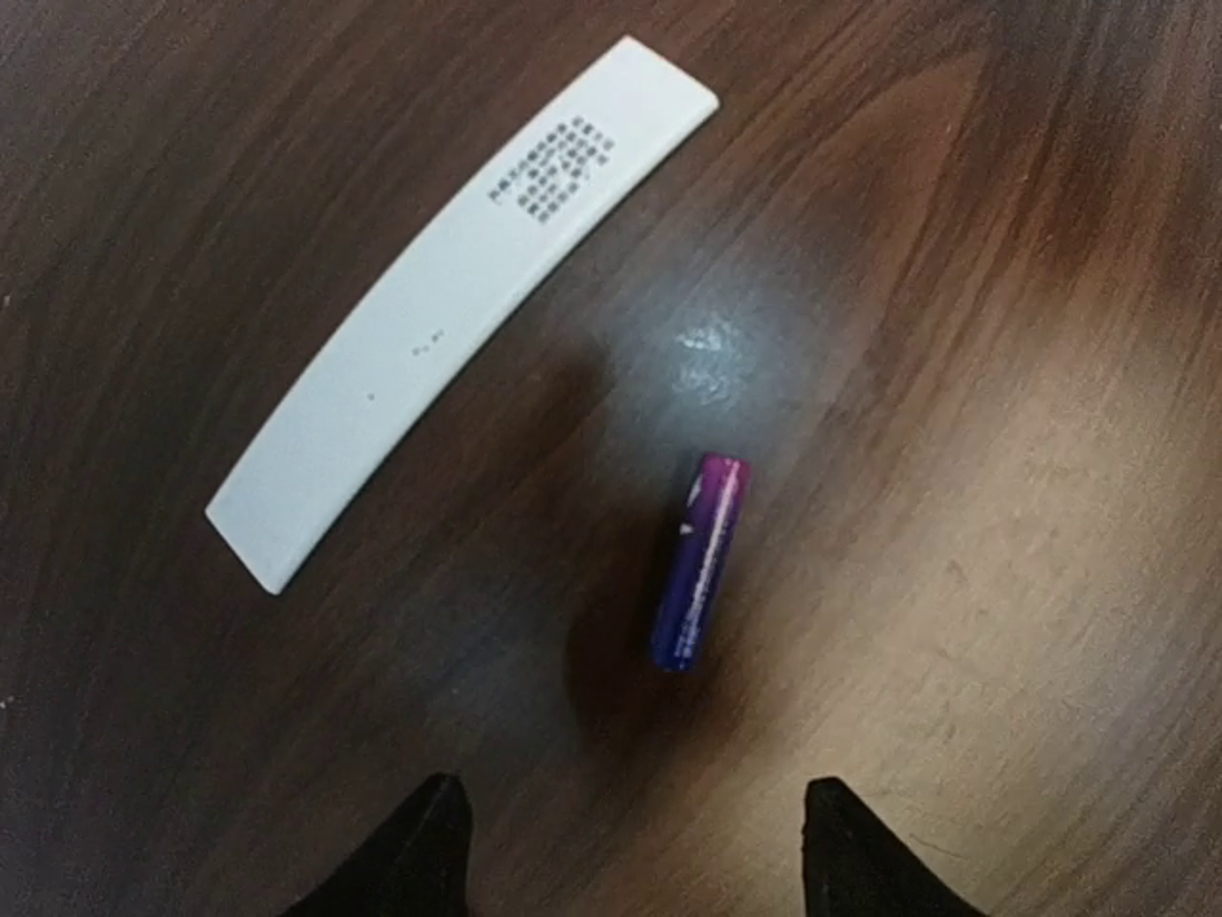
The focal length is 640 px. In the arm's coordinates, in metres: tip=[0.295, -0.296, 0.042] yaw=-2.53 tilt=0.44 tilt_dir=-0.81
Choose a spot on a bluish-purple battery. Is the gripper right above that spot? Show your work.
Bluish-purple battery: pixel (715, 501)
Spot straight below the gripper: (646, 728)
Gap right in the image ≈ 0.012 m
Gap up in the image ≈ 0.049 m
Image right, in the arm's axes = (cos(yaw), sin(yaw)) = (cos(-2.53), sin(-2.53)) = (-0.819, -0.574)
Image up, in the arm's axes = (-sin(yaw), cos(yaw)) = (0.574, -0.819)
Move = gap right × image right + gap up × image up = 0.012 × (-0.819, -0.574) + 0.049 × (0.574, -0.819) = (0.018, -0.047) m
Goal = tip + move = (0.295, -0.296) + (0.018, -0.047) = (0.313, -0.343) m
Length of the move = √(0.018² + (-0.047)²) = 0.050 m
Lined up (within 0.02 m)? 0.050 ≥ 0.02, so no
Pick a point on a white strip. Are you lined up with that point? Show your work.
White strip: pixel (634, 106)
Spot straight below the gripper: (646, 728)
Gap right in the image ≈ -0.003 m
Gap up in the image ≈ 0.134 m
Image right, in the arm's axes = (cos(yaw), sin(yaw)) = (cos(-2.53), sin(-2.53)) = (-0.819, -0.574)
Image up, in the arm's axes = (-sin(yaw), cos(yaw)) = (0.574, -0.819)
Move = gap right × image right + gap up × image up = -0.003 × (-0.819, -0.574) + 0.134 × (0.574, -0.819) = (0.079, -0.108) m
Goal = tip + move = (0.295, -0.296) + (0.079, -0.108) = (0.374, -0.404) m
Length of the move = √(0.079² + (-0.108)²) = 0.134 m
Lined up (within 0.02 m)? 0.134 ≥ 0.02, so no
